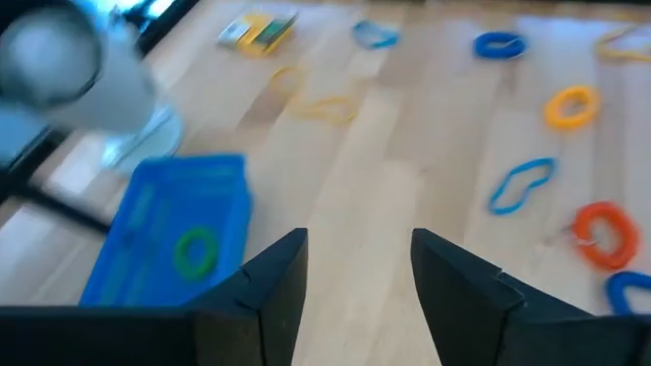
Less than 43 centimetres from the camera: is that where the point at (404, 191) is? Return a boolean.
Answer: true
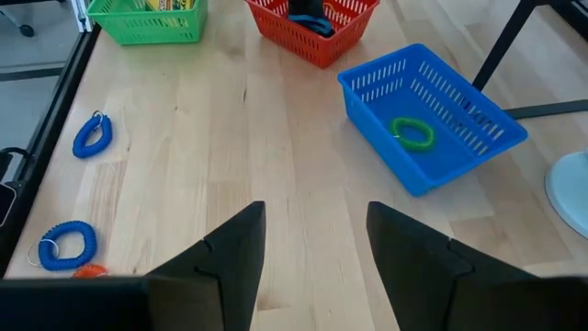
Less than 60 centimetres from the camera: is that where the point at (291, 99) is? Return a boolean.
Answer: true
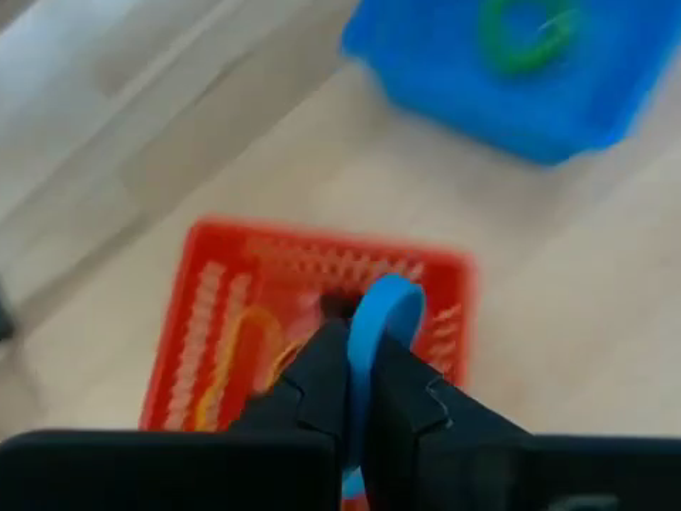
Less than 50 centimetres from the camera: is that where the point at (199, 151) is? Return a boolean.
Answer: true
